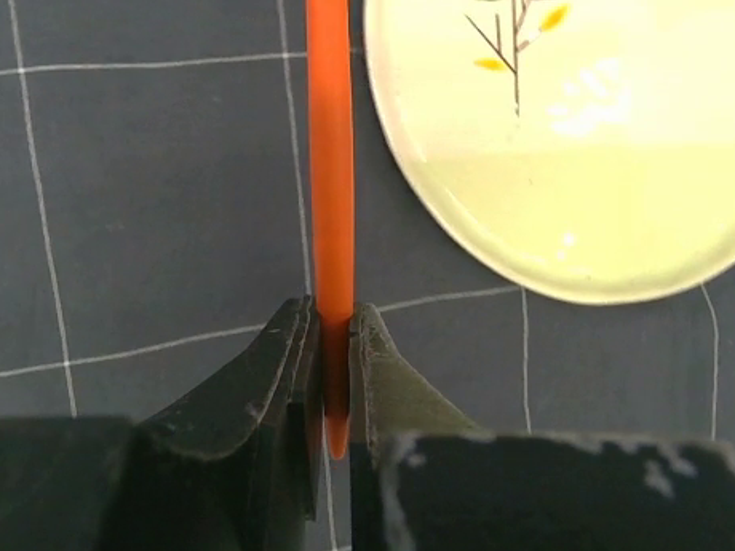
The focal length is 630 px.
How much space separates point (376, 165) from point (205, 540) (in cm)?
19.6

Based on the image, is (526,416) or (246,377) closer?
(246,377)

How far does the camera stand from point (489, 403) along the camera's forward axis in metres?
0.260

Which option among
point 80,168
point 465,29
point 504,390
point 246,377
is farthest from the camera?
point 504,390

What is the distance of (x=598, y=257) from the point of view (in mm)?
256

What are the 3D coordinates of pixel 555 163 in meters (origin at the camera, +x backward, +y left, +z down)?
(-0.246, -0.074, -0.044)

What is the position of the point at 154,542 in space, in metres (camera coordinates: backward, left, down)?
(-0.037, 0.012, 0.016)

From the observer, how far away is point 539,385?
10.39 inches

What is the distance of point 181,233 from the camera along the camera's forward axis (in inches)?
8.66

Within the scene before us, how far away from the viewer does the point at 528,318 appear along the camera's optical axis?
0.258 m

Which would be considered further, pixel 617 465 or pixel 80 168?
pixel 80 168

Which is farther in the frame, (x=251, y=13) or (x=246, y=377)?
(x=251, y=13)

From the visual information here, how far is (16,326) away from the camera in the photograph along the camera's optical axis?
8.25 inches

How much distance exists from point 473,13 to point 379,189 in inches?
2.95

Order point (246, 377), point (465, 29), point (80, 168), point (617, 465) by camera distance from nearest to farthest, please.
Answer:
1. point (617, 465)
2. point (246, 377)
3. point (80, 168)
4. point (465, 29)

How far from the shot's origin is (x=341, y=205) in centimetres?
12.3

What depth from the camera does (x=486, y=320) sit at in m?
0.254

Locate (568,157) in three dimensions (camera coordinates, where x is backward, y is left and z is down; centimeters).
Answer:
(-24.7, -8.0, -4.7)

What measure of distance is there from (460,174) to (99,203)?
130mm

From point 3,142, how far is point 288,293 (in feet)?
0.355

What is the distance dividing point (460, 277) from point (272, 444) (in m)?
0.188

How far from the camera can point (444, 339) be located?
251mm

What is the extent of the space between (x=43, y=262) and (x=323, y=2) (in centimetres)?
14.8
